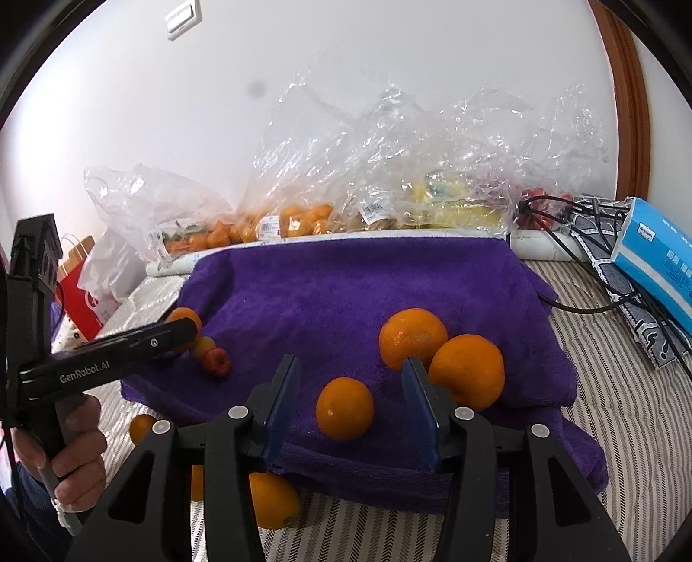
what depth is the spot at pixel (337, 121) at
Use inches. 12.4
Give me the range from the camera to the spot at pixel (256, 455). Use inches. 2.5
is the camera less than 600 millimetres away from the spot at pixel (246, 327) yes
